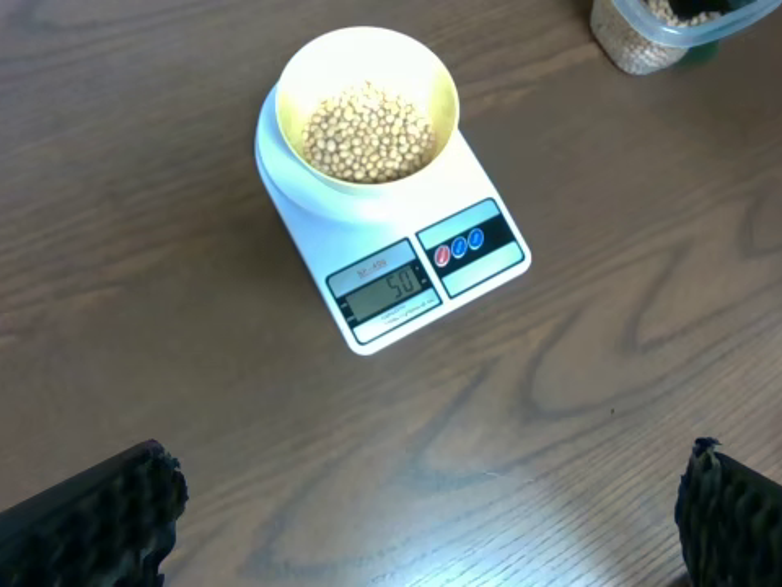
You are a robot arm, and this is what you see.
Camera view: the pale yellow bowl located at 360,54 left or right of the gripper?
Confirmed: left.

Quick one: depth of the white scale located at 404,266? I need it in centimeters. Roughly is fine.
About 38 cm from the camera.

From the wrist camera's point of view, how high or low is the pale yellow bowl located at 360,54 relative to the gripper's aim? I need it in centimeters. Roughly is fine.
That's 6 cm up, gripper frame.

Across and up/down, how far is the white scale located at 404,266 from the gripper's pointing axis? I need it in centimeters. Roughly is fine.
It's 2 cm left and 8 cm down.

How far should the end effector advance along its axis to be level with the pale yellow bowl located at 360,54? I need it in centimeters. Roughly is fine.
The pale yellow bowl located at 360,54: 33 cm.

